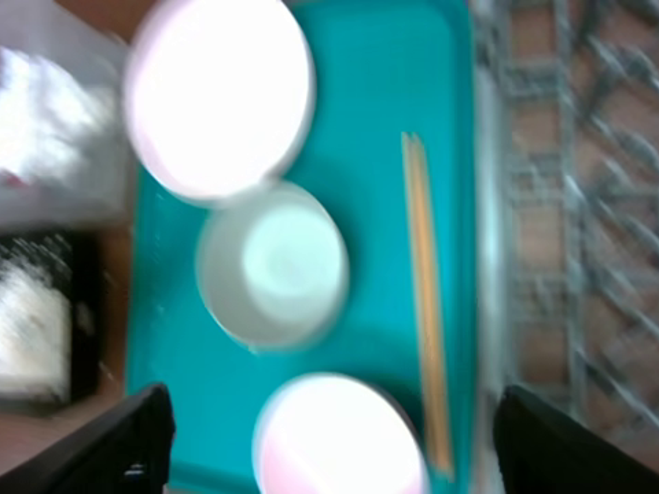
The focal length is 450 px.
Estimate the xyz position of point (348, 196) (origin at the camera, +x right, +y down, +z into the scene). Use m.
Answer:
(0.015, -0.039, 0.351)

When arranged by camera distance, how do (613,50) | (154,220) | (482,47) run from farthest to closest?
(154,220), (613,50), (482,47)

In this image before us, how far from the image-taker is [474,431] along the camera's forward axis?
0.296m

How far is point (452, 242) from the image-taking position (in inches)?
12.46

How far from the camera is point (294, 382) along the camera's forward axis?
0.357 metres

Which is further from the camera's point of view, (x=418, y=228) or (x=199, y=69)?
(x=199, y=69)

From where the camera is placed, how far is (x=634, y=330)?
27.0 centimetres

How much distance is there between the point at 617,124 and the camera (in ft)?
0.921

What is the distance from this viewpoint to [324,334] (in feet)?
1.150

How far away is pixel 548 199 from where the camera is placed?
0.293 metres

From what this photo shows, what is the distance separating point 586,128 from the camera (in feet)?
0.943

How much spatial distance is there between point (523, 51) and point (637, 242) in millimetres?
148

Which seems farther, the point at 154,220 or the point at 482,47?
the point at 154,220

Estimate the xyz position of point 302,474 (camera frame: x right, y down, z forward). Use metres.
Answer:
(-0.020, 0.169, 0.332)

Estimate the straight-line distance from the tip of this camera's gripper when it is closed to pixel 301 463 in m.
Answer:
0.271

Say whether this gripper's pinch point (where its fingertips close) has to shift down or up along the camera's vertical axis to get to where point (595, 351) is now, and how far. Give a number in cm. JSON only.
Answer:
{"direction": "down", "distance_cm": 3.2}

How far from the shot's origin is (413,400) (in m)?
0.320

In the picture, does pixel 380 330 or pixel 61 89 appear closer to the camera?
pixel 380 330

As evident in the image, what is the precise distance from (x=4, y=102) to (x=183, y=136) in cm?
22.5

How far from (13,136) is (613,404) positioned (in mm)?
579

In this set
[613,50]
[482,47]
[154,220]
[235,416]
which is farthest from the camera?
[154,220]

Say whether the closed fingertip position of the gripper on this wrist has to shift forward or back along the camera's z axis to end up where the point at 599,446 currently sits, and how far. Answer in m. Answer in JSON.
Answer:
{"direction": "back", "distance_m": 0.029}

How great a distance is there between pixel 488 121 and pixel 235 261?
0.225 metres

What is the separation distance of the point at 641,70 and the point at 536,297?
0.158 meters

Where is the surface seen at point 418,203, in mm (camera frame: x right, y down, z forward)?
(65, -32, 327)

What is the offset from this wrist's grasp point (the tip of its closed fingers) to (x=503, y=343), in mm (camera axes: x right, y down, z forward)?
(83, 12, 119)

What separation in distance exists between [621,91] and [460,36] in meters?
0.112
